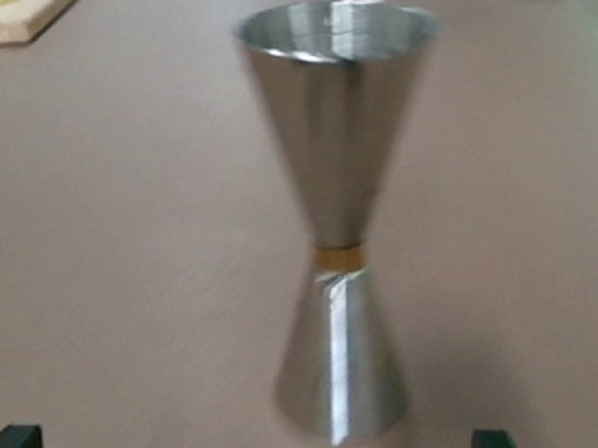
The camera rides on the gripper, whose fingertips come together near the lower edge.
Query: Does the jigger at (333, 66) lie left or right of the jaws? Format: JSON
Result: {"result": "right"}
